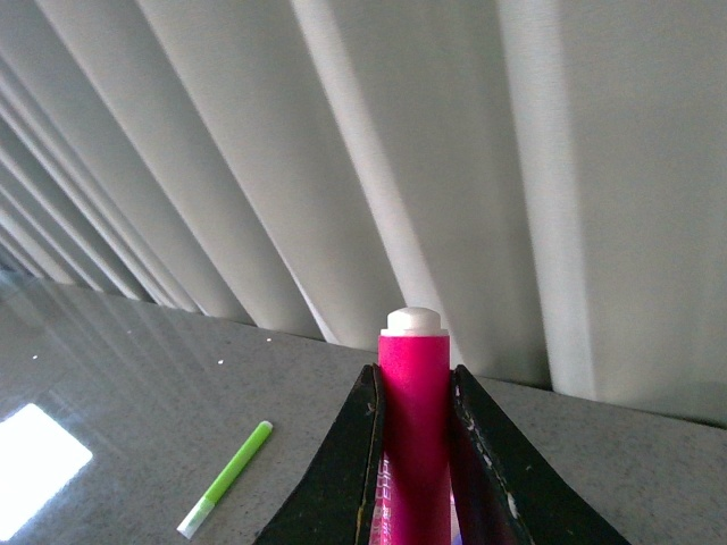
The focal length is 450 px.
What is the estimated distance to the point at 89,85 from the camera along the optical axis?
1.662 ft

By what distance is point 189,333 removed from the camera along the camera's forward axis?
2.529ft

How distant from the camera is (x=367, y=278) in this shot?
0.523 m

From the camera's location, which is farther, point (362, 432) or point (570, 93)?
point (570, 93)

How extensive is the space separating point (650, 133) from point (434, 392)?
0.262 metres

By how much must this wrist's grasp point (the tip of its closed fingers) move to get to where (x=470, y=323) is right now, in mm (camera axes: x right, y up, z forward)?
(100, -23, 355)

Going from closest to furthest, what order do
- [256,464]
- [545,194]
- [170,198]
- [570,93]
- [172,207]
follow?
1. [570,93]
2. [545,194]
3. [256,464]
4. [170,198]
5. [172,207]

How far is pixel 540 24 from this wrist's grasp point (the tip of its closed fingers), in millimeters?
217

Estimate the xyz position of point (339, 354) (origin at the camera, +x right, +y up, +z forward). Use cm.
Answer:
(-3.2, -10.0, 59.2)

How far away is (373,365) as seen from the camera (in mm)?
98

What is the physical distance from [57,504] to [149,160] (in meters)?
0.436

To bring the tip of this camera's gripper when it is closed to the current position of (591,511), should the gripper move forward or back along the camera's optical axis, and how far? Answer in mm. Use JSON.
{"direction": "back", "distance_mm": 41}

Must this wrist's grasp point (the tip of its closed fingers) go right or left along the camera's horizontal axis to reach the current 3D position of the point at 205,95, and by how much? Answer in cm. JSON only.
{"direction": "left", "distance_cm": 14.7}

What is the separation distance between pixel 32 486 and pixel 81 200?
1.332ft

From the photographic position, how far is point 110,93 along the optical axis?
46.4 centimetres

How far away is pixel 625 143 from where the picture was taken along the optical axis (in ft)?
0.887

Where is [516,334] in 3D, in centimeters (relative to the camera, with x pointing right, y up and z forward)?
(15.8, -5.9, 46.9)

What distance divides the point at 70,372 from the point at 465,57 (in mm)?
843

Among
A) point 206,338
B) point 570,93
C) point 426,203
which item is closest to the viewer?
point 570,93

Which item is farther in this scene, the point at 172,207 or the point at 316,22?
the point at 172,207

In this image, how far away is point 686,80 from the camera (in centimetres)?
25.3

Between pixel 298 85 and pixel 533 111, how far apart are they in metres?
0.200

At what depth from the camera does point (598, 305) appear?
33.9cm

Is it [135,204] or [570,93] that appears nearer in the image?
[570,93]

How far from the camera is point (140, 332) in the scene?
841 mm

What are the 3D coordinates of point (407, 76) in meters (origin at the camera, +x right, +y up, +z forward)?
(0.031, 0.144, 0.321)

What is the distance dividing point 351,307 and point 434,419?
1.543ft
